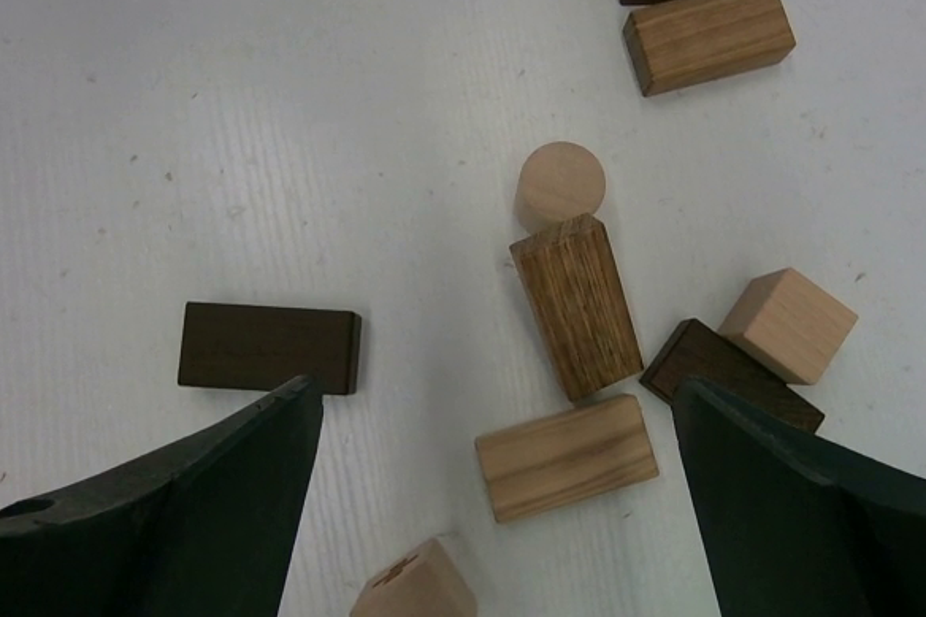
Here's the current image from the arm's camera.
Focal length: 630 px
Of the two objects the brown rectangular block at (574, 305) and the tan cylinder at (558, 184), which is at the smaller distance from the gripper's fingertips? -> The brown rectangular block.
If the tan cylinder at (558, 184) had to go to where the light rectangular block at (566, 457) is, what would the move be in the camera's left/right, up/down and forward/back directions? A rough figure will do. -> Right 0 cm, down 9 cm and forward 0 cm.
Is the straight-line distance from the robot's fingertips to the light cube at (413, 601) at most 6 cm? (yes/no) -> No.
